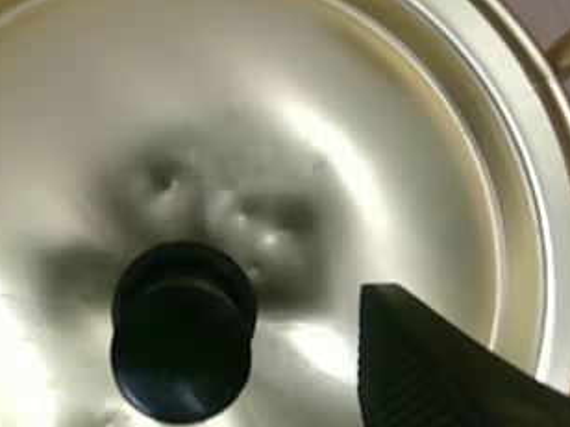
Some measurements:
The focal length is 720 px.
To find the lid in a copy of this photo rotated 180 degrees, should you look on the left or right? right
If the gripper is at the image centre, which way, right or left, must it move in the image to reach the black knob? left
